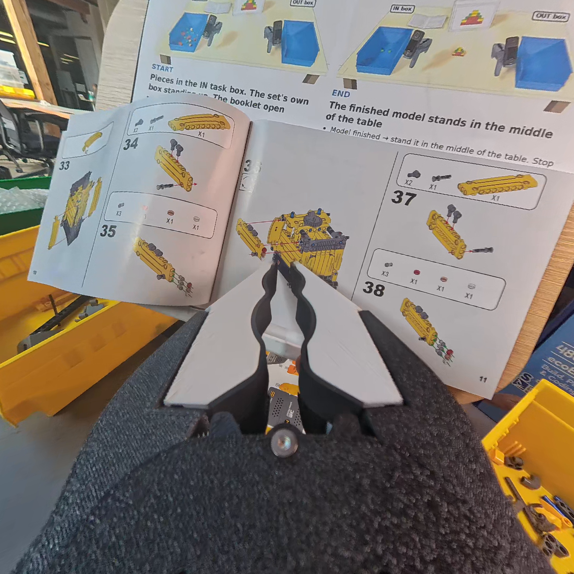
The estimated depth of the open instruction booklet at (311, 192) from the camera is 153 millimetres.
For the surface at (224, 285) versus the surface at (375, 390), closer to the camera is the surface at (375, 390).
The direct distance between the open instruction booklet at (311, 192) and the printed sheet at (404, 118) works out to 67 millimetres.
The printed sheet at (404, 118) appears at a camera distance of 140 millimetres.
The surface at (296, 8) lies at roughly 149 millimetres from the camera.
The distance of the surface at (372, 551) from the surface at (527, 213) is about 167 millimetres.
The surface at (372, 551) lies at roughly 38 millimetres from the camera.
